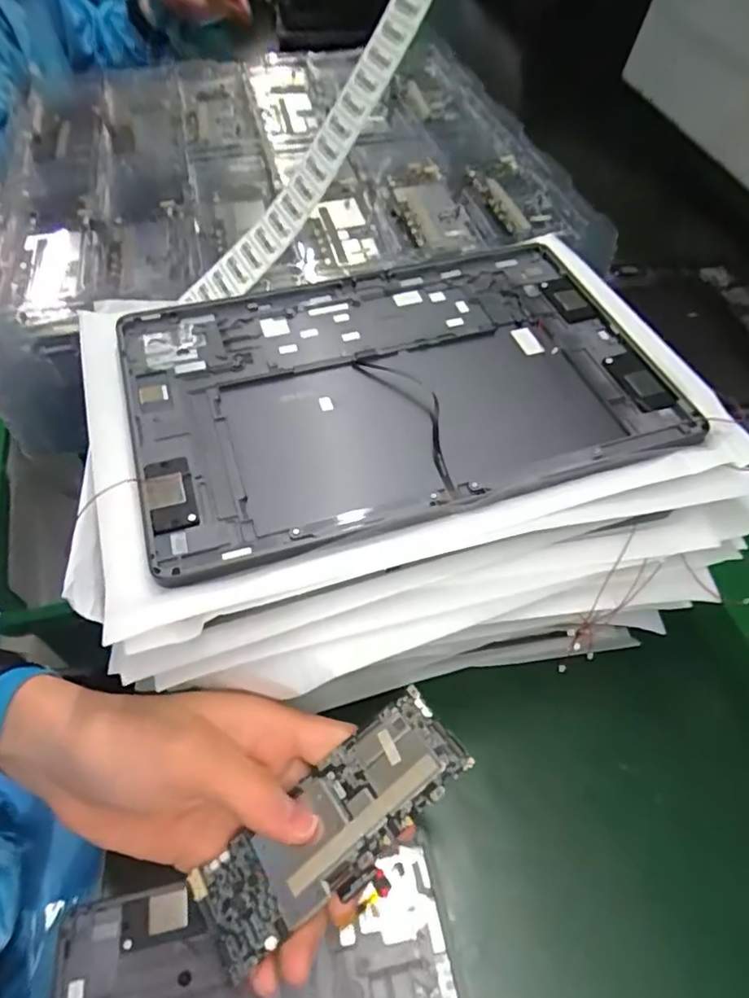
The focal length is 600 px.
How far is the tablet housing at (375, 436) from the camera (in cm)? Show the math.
Edges: (145, 525), (705, 421)
Actual size ≈ 28.7 cm
Apparent size = √((705 − 145)² + (525 − 421)²) = 570 px
Distance = focal length × actual size ÷ apparent size = 600 × 28.7 ÷ 570 = 30.2 cm
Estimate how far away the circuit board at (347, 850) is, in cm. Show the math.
Edges: (215, 938), (452, 733)
Actual size ≈ 13.1 cm
Apparent size = √((452 − 215)² + (938 − 733)²) = 313 px
Distance = focal length × actual size ÷ apparent size = 600 × 13.1 ÷ 313 = 25.1 cm
